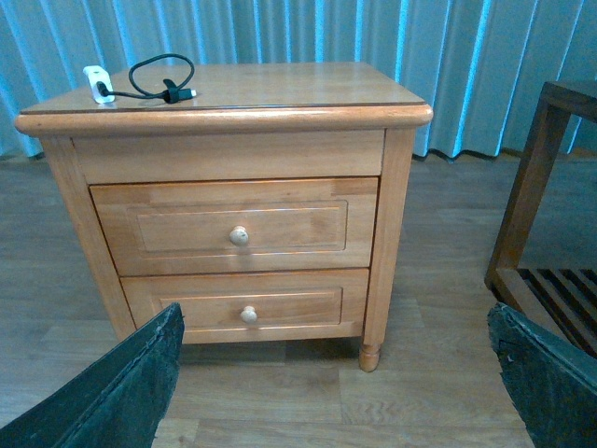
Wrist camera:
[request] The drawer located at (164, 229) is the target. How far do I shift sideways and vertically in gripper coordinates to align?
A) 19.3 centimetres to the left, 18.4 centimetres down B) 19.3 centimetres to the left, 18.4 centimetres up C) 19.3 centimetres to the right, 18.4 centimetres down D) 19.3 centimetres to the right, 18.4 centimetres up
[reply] A
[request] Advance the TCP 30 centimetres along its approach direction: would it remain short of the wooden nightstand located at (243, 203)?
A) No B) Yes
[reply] B
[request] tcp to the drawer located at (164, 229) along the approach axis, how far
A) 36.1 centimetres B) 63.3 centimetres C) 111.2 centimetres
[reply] A
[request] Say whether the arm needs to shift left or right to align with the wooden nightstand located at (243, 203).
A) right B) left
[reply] B
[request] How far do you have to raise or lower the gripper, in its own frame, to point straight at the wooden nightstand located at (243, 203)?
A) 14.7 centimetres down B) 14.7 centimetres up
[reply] A
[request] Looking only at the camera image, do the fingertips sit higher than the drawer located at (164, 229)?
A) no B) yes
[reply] A
